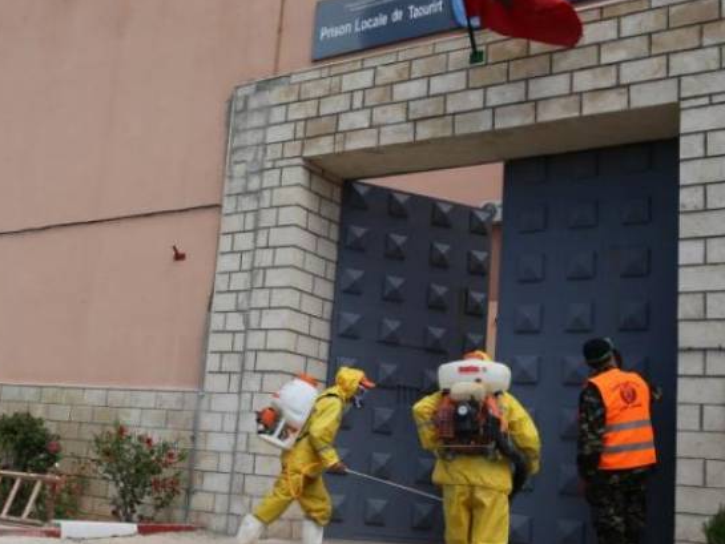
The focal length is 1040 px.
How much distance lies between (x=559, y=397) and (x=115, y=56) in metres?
6.28

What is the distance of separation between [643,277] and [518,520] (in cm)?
214

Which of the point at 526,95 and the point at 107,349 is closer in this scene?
the point at 526,95

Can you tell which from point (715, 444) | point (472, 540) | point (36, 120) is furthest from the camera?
point (36, 120)

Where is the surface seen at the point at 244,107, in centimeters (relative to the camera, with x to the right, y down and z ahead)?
(-116, -162, 1018)

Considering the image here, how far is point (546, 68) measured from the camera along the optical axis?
27.7ft

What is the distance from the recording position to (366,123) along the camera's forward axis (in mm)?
9334

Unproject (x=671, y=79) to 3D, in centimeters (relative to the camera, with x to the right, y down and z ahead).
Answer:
(221, -140, 786)

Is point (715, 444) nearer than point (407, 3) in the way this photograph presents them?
Yes

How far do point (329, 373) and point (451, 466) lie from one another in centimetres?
410

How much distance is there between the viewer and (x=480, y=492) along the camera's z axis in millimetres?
5689

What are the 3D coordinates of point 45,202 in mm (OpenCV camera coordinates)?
(-3623, -795, 11649)

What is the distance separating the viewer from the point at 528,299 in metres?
8.84

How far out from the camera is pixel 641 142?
28.4ft

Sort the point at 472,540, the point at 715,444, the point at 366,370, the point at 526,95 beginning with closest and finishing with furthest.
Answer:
the point at 472,540 < the point at 715,444 < the point at 526,95 < the point at 366,370

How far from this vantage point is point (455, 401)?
585 centimetres

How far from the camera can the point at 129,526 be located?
8645 mm

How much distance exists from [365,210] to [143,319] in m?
2.48

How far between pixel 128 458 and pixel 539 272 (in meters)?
4.04

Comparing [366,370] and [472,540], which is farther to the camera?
[366,370]

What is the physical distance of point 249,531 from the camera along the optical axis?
723cm

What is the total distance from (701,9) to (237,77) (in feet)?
14.8

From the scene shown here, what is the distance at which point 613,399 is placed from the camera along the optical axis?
6060mm
